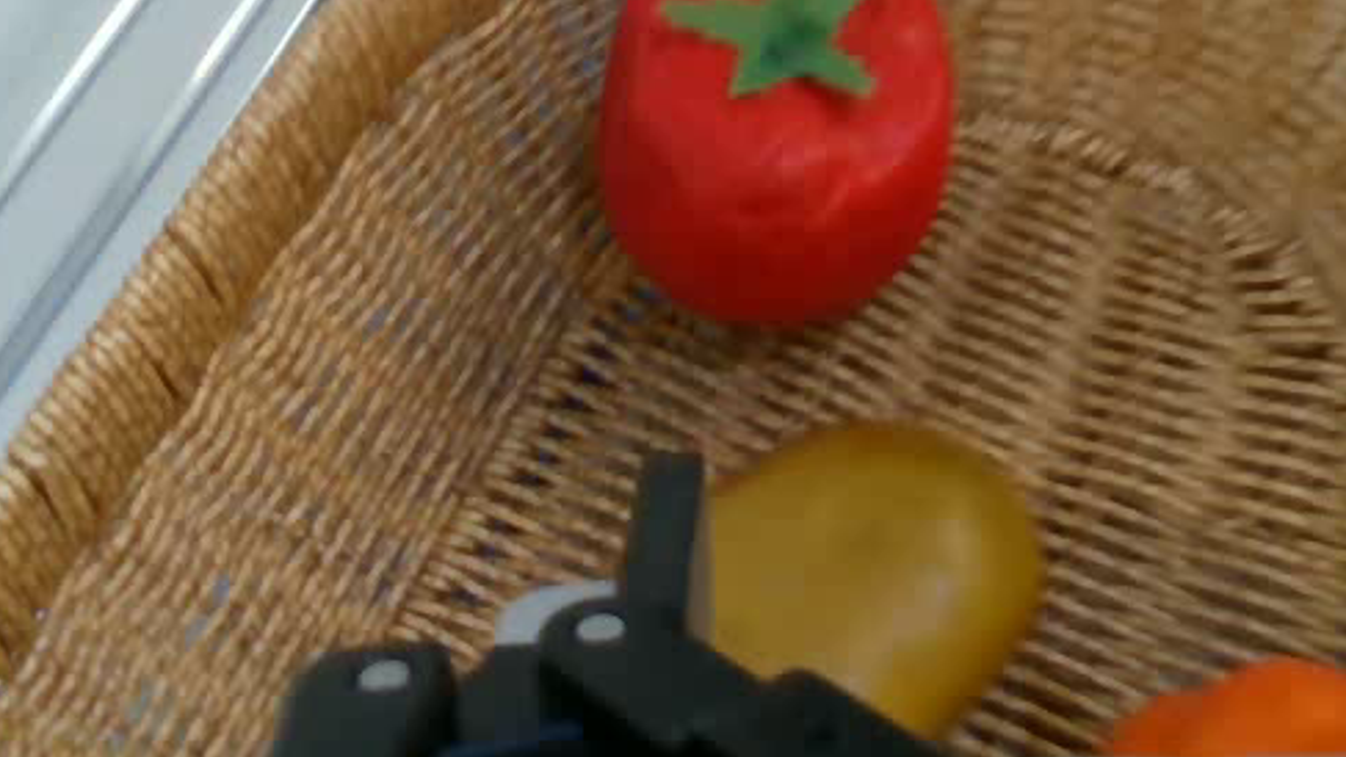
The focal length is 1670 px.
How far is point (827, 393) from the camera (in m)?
0.328
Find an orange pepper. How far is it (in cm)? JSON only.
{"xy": [1289, 727], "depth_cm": 23.0}
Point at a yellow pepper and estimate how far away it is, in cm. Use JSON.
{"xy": [871, 564], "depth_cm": 25.4}
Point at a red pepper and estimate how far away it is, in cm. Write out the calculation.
Pixel: (772, 106)
Edge pixels: (604, 90), (953, 134)
Span in pixels = sqrt((953 - 604)^2 + (134 - 90)^2) = 352 px
True span ≈ 6.2 cm
Depth = focal length * true span / span in pixels = 1670 * 6.2 / 352 = 29.4 cm
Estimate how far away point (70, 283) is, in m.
0.398
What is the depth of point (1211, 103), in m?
0.345
